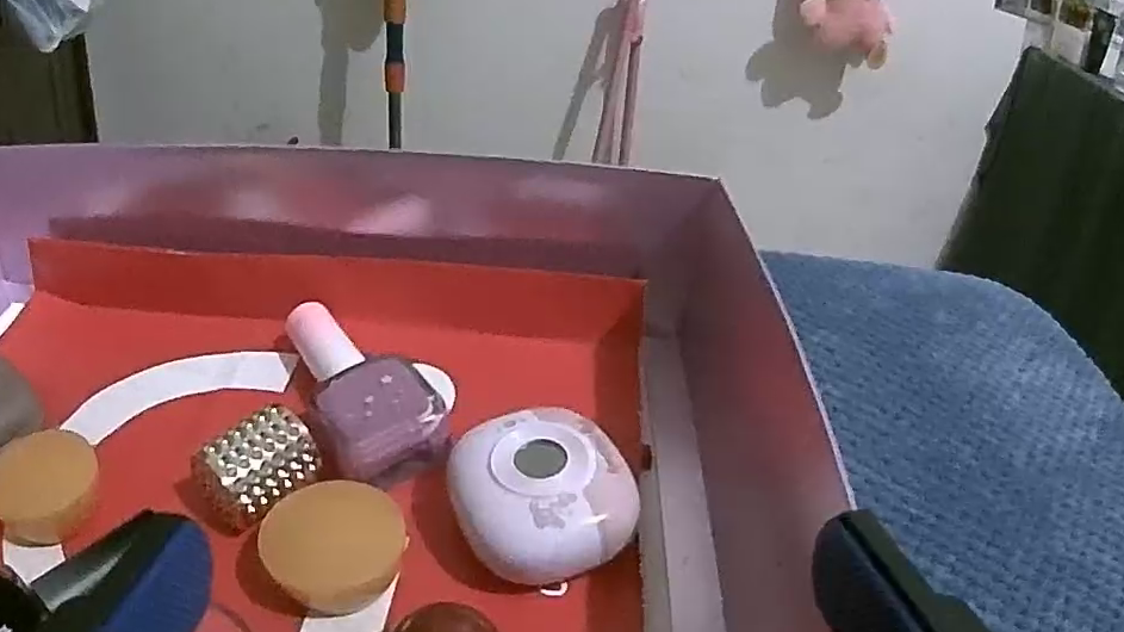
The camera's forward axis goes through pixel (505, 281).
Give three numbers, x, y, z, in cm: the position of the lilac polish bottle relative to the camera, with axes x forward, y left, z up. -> 20.6, 3.8, -3.2
